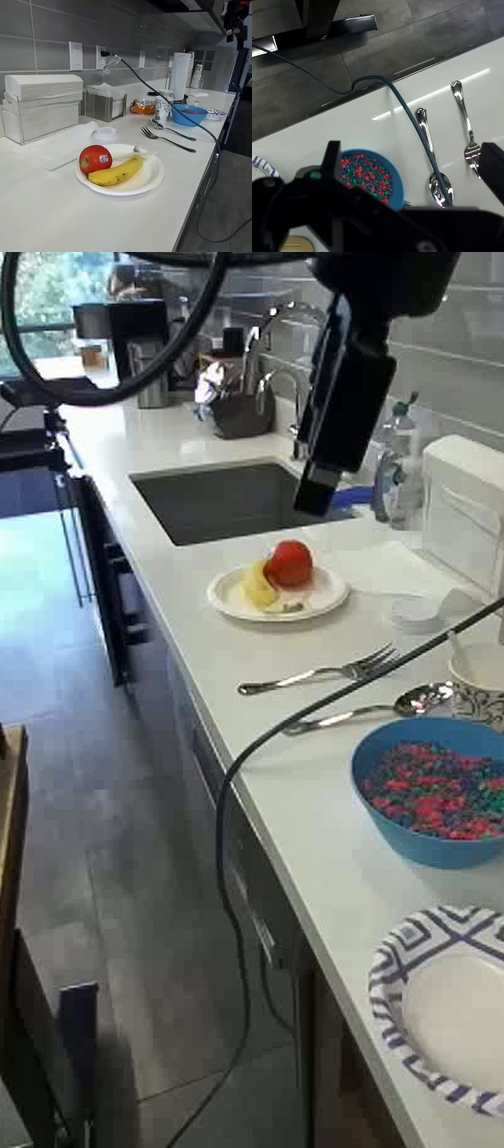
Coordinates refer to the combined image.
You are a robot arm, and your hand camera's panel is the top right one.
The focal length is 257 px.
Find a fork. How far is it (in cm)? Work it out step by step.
Location: (466, 122)
Opposite edges: (458, 80), (477, 176)
Span in the image = sqrt((477 - 458)**2 + (176 - 80)**2) = 98 px
Physical span ~ 21.5 cm
Distance from the camera = focal length * physical span / span in the image = 257 * 21.5 / 98 = 56.4 cm
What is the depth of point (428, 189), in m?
0.544
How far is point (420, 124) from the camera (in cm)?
52.8
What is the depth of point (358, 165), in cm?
46.5
